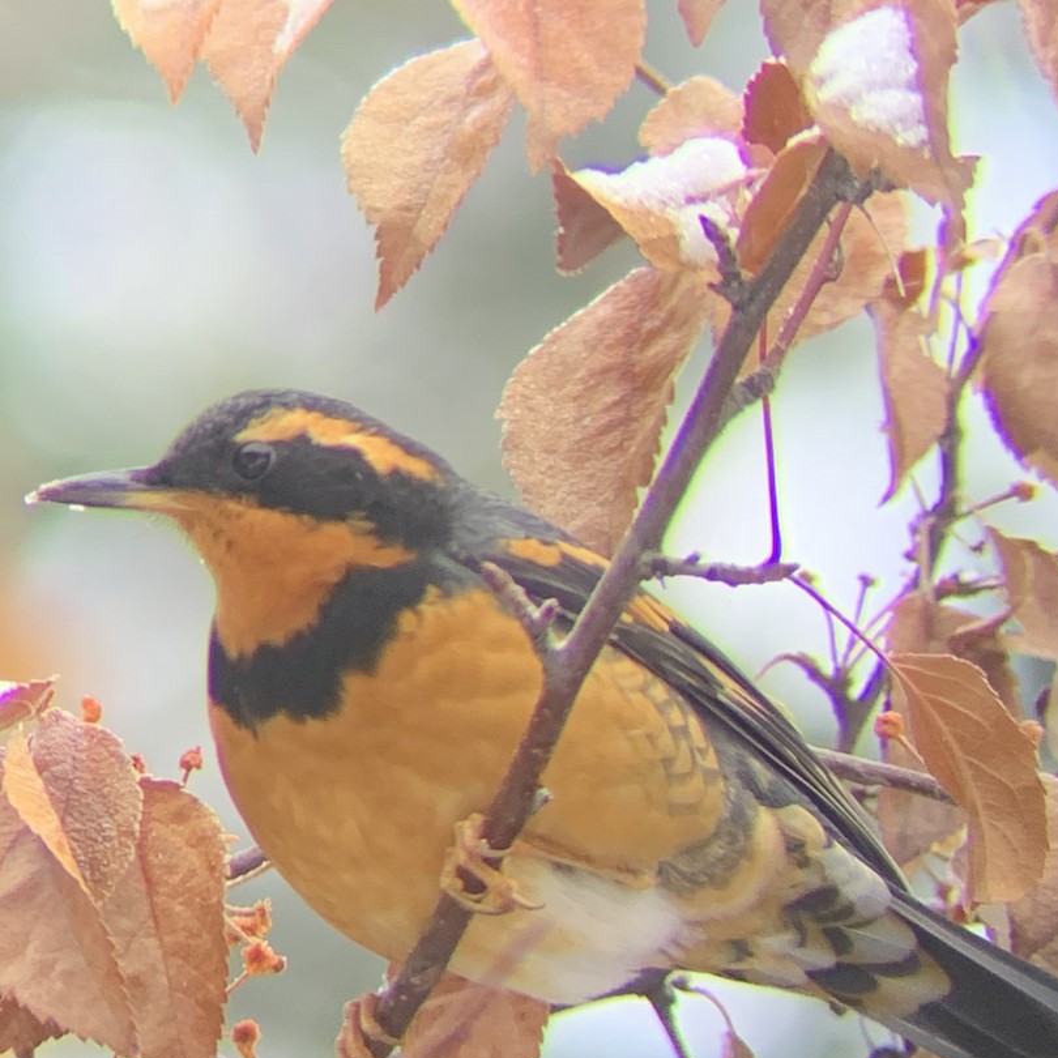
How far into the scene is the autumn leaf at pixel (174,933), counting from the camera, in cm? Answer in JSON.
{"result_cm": 37.7}
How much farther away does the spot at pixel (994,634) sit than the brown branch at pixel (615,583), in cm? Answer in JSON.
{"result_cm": 14.9}
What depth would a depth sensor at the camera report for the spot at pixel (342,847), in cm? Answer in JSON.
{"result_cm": 47.1}
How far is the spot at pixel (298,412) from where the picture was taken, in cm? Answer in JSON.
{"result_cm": 50.6}
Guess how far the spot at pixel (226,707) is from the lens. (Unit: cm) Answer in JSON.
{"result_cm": 48.9}
